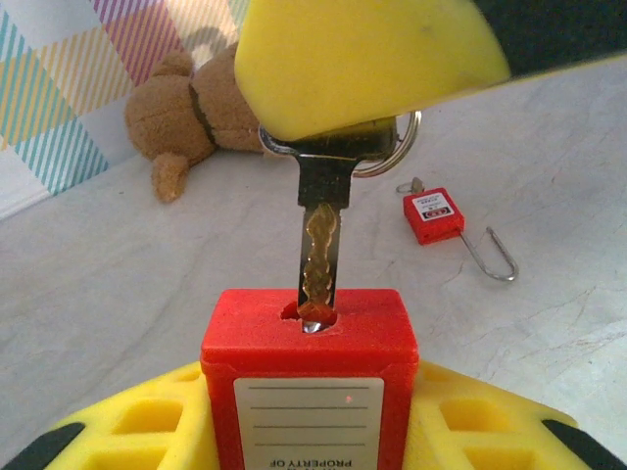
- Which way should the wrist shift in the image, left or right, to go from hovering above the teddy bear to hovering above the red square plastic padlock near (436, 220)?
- right
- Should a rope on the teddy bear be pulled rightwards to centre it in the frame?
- yes
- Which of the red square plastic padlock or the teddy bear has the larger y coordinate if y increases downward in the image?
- the red square plastic padlock
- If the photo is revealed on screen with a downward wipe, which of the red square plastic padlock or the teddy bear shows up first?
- the teddy bear
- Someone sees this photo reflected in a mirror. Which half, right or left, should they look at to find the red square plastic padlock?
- left
